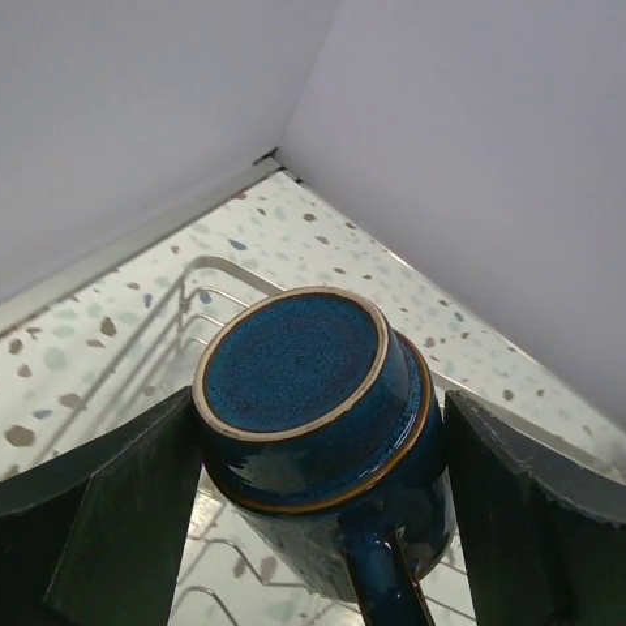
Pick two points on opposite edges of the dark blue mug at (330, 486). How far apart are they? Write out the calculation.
Real size ≈ 8.1 cm
Endpoints: (300, 288), (348, 600)
Apparent size = √((348 - 300)² + (600 - 288)²) = 316 px
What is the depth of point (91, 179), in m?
0.41
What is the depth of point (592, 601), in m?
0.06
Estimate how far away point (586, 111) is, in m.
0.55
